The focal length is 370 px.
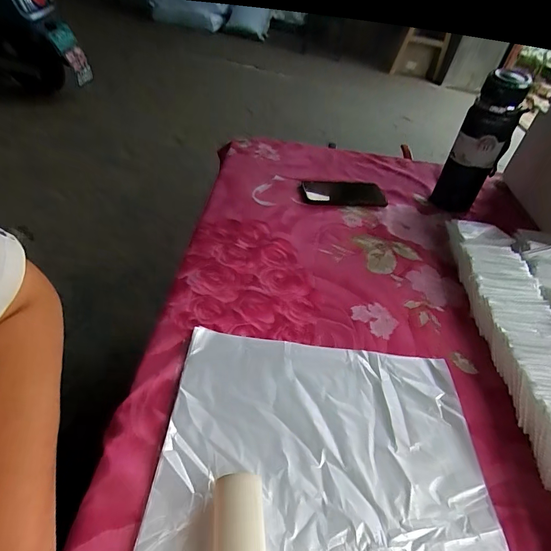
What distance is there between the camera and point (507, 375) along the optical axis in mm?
432

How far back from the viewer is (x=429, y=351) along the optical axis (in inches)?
18.07

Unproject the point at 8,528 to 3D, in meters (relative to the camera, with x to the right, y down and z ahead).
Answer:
(-0.177, 0.167, 0.242)

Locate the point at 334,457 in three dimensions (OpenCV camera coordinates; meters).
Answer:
(0.058, 0.177, 0.357)

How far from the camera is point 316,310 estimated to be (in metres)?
0.497

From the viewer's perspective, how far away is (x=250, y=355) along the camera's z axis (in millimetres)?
429

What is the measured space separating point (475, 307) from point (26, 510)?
535 mm

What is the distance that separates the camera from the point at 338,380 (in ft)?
1.363

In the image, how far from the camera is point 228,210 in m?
0.635

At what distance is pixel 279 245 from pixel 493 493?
400 mm

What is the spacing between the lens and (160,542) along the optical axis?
28.9 centimetres

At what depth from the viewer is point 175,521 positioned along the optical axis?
0.301 metres

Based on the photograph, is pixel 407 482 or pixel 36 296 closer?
pixel 36 296

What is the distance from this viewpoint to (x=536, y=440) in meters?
0.374

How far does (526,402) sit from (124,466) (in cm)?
41.6

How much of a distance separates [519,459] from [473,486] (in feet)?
0.226

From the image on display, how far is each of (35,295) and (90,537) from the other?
7.98 inches

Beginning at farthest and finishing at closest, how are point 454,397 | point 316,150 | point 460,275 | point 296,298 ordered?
point 316,150 → point 460,275 → point 296,298 → point 454,397

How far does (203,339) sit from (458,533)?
1.006ft

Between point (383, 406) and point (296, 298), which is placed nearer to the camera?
point (383, 406)

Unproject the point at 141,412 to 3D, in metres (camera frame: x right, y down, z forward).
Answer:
(-0.136, 0.139, 0.372)

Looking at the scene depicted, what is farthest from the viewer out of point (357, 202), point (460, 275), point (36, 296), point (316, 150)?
point (316, 150)

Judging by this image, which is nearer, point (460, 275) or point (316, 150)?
point (460, 275)
